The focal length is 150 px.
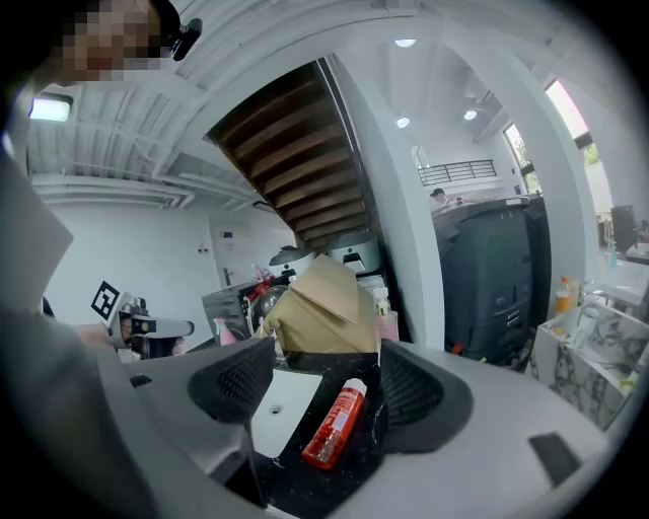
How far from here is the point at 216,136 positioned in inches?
45.13

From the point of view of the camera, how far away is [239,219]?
9.537 feet

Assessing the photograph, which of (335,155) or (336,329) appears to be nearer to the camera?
(336,329)

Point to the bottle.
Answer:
[335, 420]

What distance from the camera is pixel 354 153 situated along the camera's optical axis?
1529 millimetres

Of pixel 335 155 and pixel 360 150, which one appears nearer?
pixel 335 155

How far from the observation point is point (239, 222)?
113.95 inches

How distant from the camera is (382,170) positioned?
0.912 meters

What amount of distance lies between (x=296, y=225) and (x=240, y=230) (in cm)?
133.5

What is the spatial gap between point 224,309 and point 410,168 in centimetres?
134.5

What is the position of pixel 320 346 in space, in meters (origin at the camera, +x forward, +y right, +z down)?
(0.557, -0.021, 0.338)

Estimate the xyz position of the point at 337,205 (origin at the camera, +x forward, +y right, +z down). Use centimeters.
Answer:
(217.3, 16.0, -82.4)

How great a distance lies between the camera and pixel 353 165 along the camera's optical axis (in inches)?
64.68

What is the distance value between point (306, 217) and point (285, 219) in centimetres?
36.1

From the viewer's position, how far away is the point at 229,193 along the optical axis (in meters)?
2.173

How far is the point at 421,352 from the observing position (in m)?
0.063

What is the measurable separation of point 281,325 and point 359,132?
6.441ft

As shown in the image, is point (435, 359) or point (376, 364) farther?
point (376, 364)
